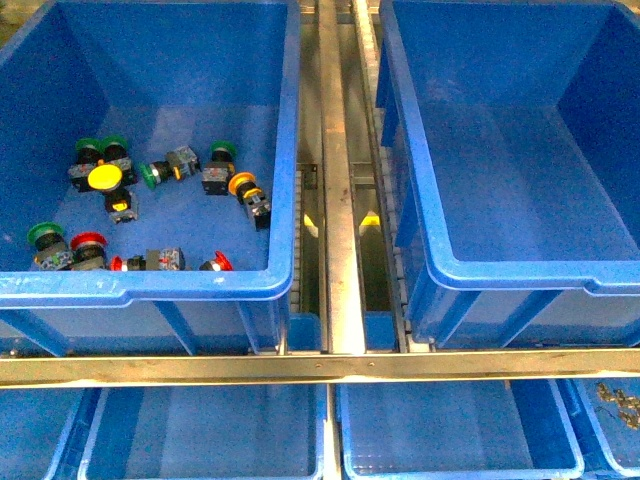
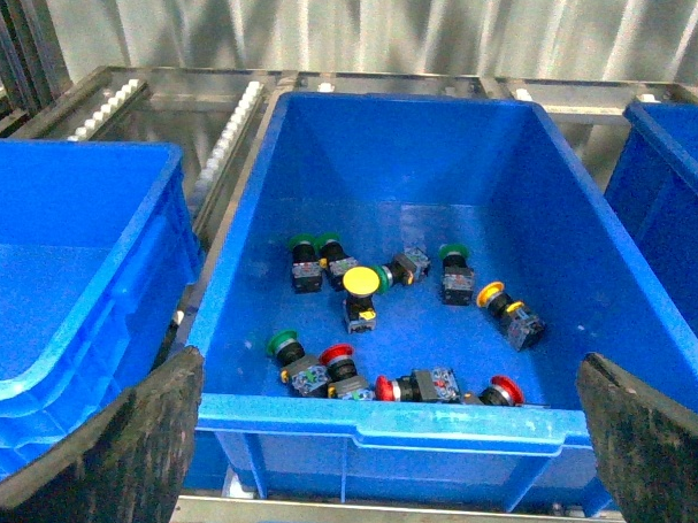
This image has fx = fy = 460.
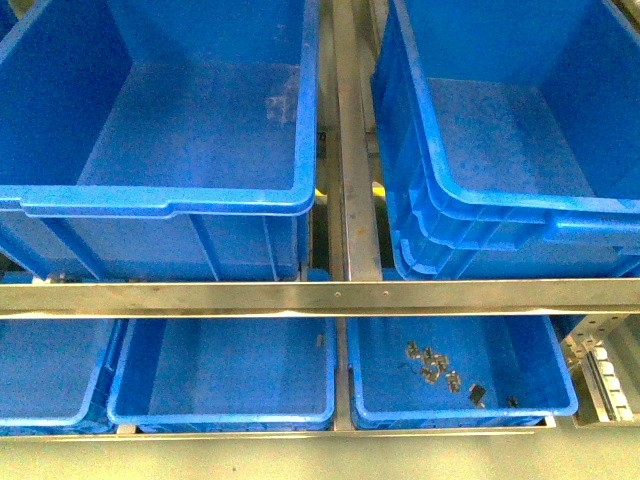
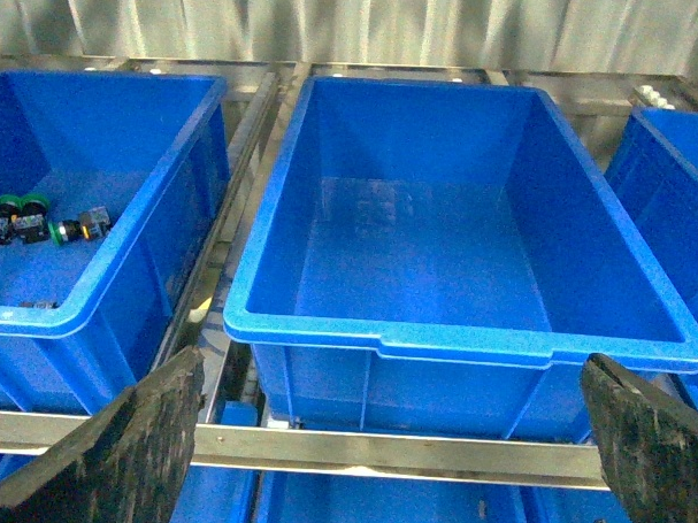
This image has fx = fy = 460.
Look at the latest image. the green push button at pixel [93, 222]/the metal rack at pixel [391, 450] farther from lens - the green push button
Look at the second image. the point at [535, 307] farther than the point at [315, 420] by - 11.5 inches
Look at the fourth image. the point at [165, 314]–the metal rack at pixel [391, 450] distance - 11.4 inches
